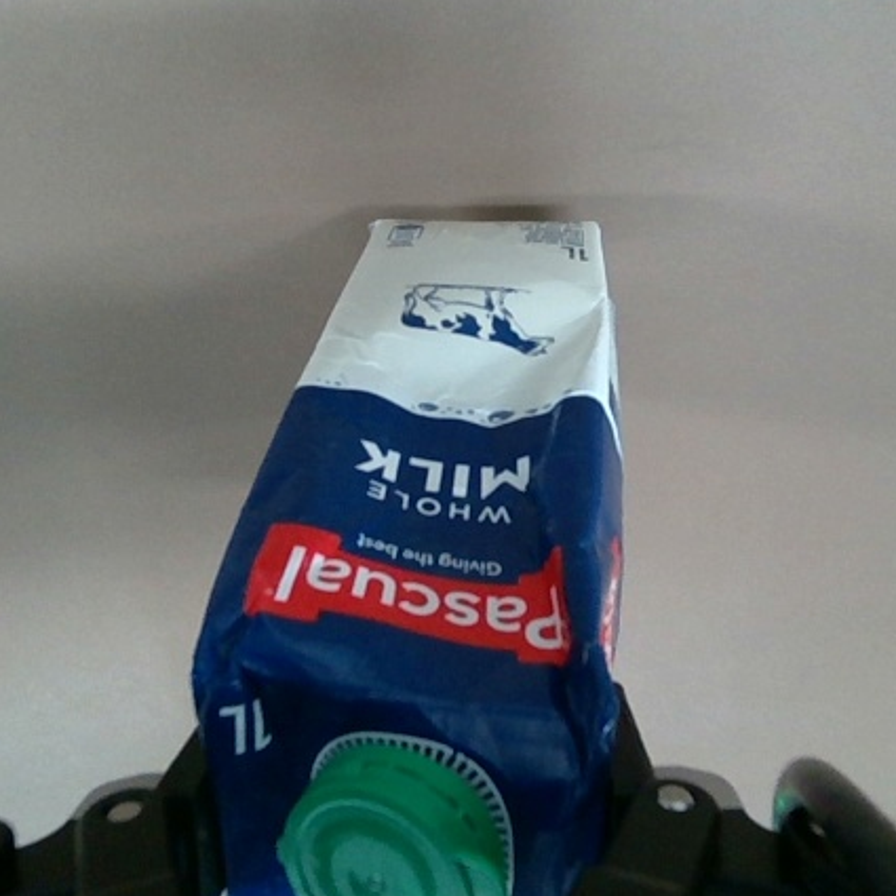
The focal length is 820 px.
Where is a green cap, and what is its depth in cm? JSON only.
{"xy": [393, 838], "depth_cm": 10.9}
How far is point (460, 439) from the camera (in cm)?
16.5
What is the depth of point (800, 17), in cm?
26.6
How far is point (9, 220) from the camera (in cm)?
31.1
